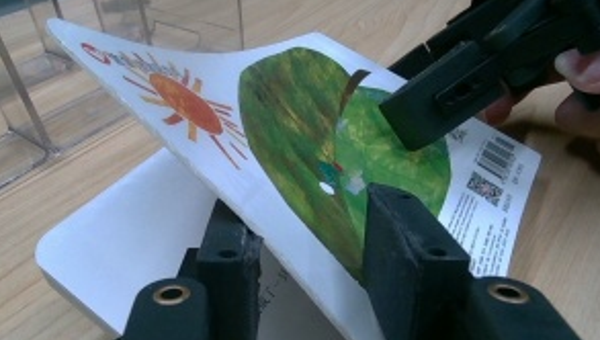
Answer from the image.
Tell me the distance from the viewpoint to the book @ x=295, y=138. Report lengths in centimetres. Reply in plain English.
I'd estimate 15.4 cm.
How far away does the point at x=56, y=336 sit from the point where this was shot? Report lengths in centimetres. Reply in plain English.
15.6 cm or so.
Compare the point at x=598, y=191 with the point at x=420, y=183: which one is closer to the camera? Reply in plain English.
That would be the point at x=420, y=183.
